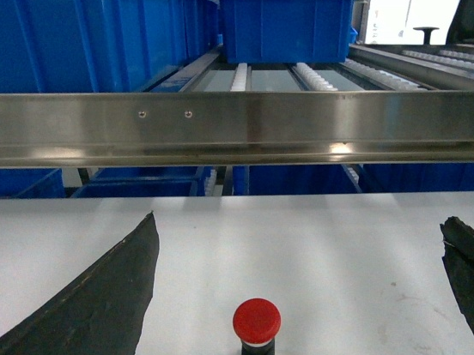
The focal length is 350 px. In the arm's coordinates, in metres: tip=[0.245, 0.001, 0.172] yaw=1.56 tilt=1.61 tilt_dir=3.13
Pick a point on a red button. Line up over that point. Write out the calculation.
Red button: pixel (258, 321)
Spot straight below the gripper: below the picture
Error right in the picture ≈ -0.015 m
Error up in the picture ≈ 0.101 m
Picture right, in the arm's axes = (cos(yaw), sin(yaw)) = (cos(1.56), sin(1.56)) = (0.011, 1.000)
Picture up, in the arm's axes = (-sin(yaw), cos(yaw)) = (-1.000, 0.011)
Move = error right × picture right + error up × picture up = -0.015 × (0.011, 1.000) + 0.101 × (-1.000, 0.011) = (-0.101, -0.014) m
Goal = tip + move = (0.245, 0.001) + (-0.101, -0.014) = (0.144, -0.013) m
Length of the move = √((-0.101)² + (-0.014)²) = 0.102 m
Lined up before moving (within 0.02 m)? 0.102 ≥ 0.02, so no
